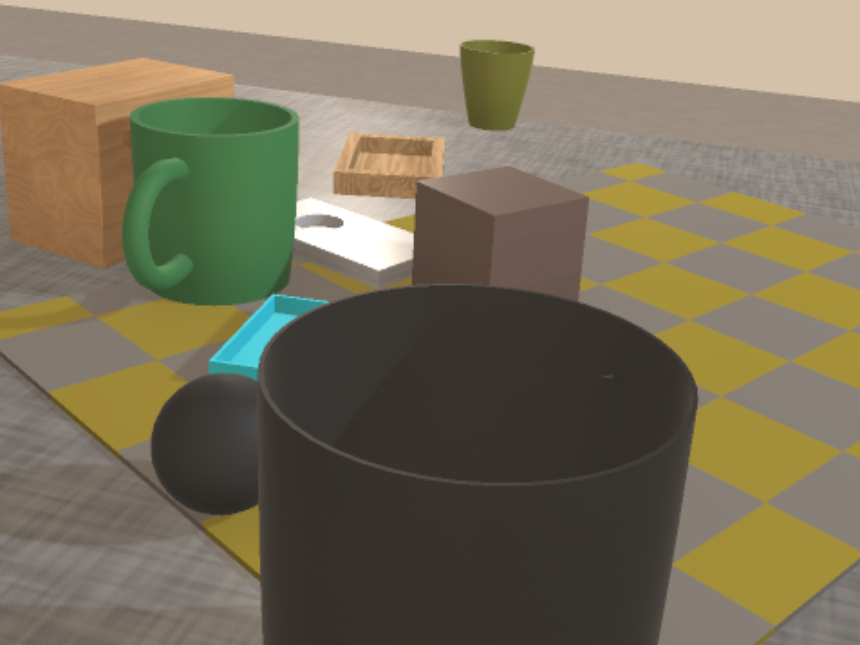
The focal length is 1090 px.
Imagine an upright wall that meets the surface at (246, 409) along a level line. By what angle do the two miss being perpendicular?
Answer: around 36°
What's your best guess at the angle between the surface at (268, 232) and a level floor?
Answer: around 87°
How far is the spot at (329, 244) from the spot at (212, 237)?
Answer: around 8.1 cm
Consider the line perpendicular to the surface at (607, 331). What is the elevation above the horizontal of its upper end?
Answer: around 0°
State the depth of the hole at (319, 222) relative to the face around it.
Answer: around 0.7 cm
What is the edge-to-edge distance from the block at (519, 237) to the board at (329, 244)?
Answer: around 1.4 cm
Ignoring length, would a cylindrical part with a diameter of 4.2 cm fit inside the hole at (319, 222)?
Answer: no
